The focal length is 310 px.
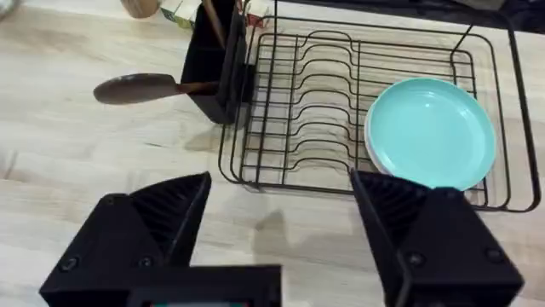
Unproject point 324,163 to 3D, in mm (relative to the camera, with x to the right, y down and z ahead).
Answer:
(76, 22, 489)

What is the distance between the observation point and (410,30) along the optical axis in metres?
0.571

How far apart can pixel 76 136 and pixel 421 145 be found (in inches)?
21.31

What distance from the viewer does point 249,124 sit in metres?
0.510

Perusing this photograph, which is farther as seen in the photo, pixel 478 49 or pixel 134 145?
pixel 478 49

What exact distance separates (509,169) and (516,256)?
131 millimetres

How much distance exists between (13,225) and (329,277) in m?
0.471

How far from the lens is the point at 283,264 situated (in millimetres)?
444

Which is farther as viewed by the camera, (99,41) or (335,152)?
(99,41)

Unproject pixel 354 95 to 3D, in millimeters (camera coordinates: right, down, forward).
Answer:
(133, -91, 528)

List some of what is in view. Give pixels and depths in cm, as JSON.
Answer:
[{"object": "rack", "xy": [341, 111], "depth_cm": 51.9}]

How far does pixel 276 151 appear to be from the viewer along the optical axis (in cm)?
49.3

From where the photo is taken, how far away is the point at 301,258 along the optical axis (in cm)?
44.6

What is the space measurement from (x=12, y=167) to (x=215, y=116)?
34.0cm

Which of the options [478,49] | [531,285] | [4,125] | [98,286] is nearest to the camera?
[98,286]

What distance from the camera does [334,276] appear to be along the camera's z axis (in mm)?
438

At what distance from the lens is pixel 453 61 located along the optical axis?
0.547m

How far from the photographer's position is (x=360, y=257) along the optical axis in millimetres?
446
